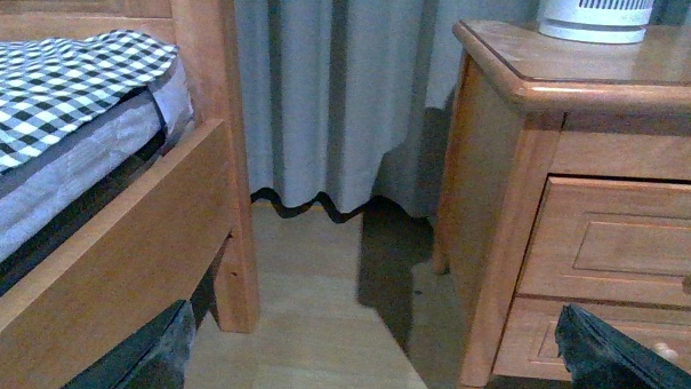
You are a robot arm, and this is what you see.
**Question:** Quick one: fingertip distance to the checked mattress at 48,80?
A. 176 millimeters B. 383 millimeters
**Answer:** B. 383 millimeters

